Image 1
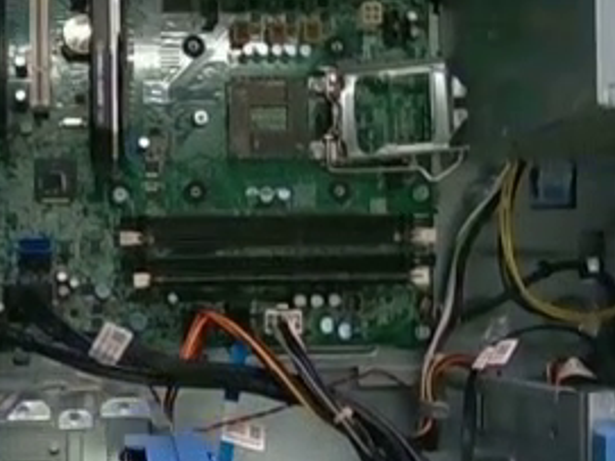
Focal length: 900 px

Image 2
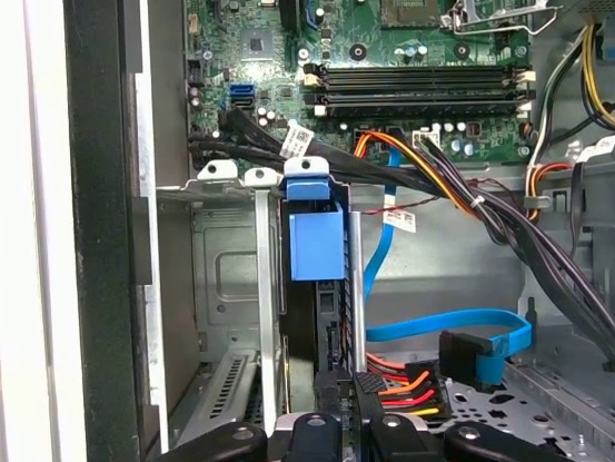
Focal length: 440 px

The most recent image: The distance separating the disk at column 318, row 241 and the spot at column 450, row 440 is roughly 8.9 centimeters.
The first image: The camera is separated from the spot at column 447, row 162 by 50.6 centimeters.
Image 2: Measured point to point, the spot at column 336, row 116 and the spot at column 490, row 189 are 12.7 centimeters apart.
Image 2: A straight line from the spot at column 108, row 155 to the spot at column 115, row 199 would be 1.5 centimeters long.
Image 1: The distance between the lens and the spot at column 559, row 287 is 51.8 centimeters.
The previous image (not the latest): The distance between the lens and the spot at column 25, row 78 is 44.6 centimeters.
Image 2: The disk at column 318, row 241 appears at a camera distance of 17.3 centimeters.
